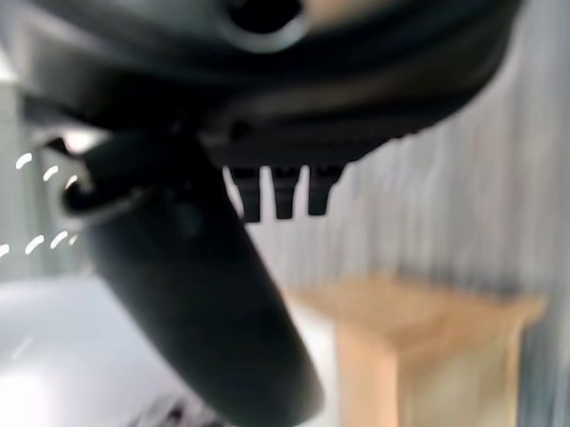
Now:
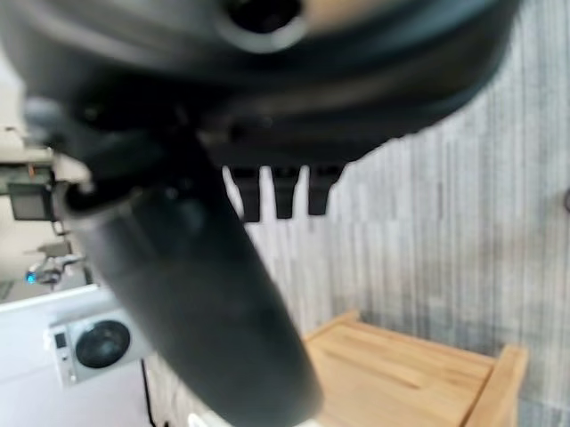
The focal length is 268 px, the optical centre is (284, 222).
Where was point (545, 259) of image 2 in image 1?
[546, 212]
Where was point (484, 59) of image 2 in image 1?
on the gripper
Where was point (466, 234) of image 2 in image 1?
[476, 194]
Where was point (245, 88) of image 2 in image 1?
on the gripper
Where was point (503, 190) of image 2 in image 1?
[509, 149]
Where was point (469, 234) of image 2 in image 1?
[480, 194]
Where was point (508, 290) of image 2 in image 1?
[513, 245]
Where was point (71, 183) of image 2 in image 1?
on the gripper
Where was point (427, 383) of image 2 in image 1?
[411, 310]
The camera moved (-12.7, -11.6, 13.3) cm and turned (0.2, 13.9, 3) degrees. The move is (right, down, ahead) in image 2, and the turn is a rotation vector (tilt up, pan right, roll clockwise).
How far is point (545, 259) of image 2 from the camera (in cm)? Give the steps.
Same point in image 1: (546, 212)
Lens distortion: small
Corrected for the turn = (546, 212) rotated by (-0.2, -13.9, -3) degrees = (441, 205)
Parallax in x = 441 - 545 = -104 px
Pixels from centre = 441 - 284 = 157 px
Depth = (focal length * move right - pixels from centre * move ahead) / parallax = (268 * (-12.7) - 157 * 13.3) / (-104) = (-3403.6 - 2088.1) / (-104) = -5491.7 / (-104) = 52.8 cm
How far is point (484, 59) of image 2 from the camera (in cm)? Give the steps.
Same point in image 1: it moves with the camera, so can't triangulate
Depth: about 4.7 cm
